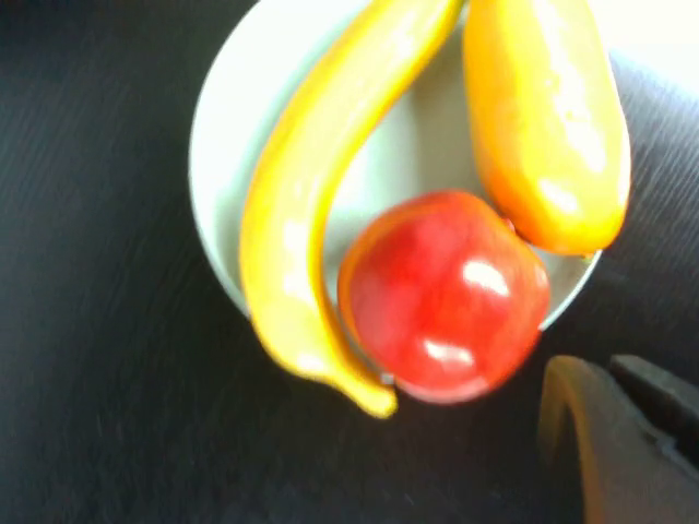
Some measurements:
Less than 700 millimetres from the camera: is that where pixel (350, 222) is?
Yes
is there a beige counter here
No
Compute the depth of the plate at (220, 121) in camera coordinates. Use a full sentence.
The estimated depth of the plate at (220, 121) from the camera is 289 millimetres.
For this image, determine the depth of the mango. Use a full sentence.
Seen from the camera, the mango lies at a depth of 236 millimetres.
At what distance from the camera does the apple appear? Use a full sentence.
The camera is separated from the apple by 234 millimetres.
Need to know how much deeper pixel (172, 488) is than the banana at (300, 218). Use a full sentence.
The front-to-back separation from the banana at (300, 218) back to pixel (172, 488) is 48 millimetres.
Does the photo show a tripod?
No
